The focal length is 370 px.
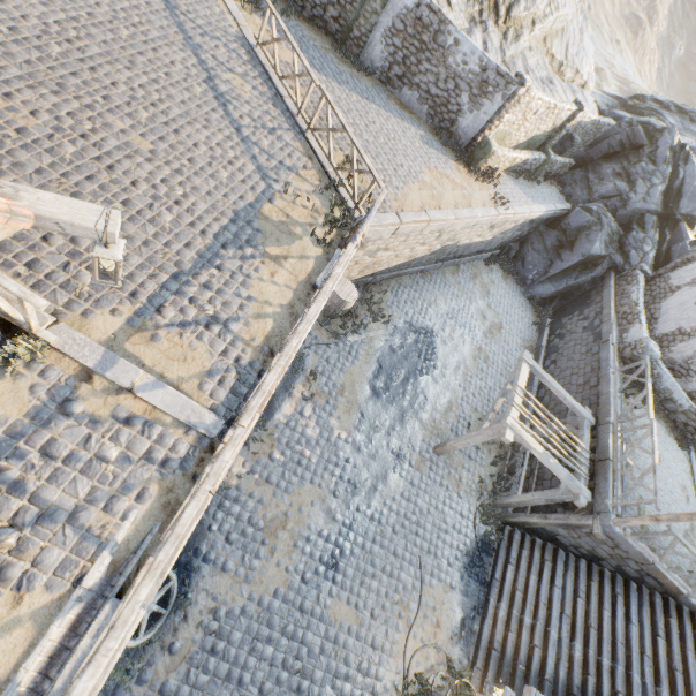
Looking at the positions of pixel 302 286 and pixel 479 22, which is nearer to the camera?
pixel 302 286

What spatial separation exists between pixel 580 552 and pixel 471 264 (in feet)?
42.0

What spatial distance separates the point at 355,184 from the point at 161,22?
666 cm

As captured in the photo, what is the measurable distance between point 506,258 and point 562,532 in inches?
555

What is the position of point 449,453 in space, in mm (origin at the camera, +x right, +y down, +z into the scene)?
(3405, 3519, 12438)

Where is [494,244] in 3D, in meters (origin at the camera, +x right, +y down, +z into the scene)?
(7.41, -5.23, 18.63)

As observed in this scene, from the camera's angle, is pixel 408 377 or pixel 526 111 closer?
pixel 408 377

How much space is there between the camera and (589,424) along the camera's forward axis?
11.8 m

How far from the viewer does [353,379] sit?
1175cm

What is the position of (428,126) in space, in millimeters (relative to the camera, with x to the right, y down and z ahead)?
(3331, -9265, 15267)

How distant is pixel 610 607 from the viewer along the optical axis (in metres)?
10.4

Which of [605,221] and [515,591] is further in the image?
[605,221]

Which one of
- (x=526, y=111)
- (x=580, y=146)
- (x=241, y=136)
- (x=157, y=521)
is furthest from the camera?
(x=580, y=146)

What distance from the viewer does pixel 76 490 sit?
15.3ft

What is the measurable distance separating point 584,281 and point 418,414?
42.8 feet

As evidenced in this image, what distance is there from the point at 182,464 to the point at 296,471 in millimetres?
4572

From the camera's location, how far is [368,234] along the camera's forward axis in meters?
10.4

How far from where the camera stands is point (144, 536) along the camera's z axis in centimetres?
480

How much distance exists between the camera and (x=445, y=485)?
1175 cm

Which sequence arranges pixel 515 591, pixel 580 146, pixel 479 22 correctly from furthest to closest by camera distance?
pixel 580 146, pixel 479 22, pixel 515 591

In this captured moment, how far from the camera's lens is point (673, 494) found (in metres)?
12.0

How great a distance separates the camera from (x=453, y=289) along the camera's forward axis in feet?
55.2

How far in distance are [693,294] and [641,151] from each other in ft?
29.0
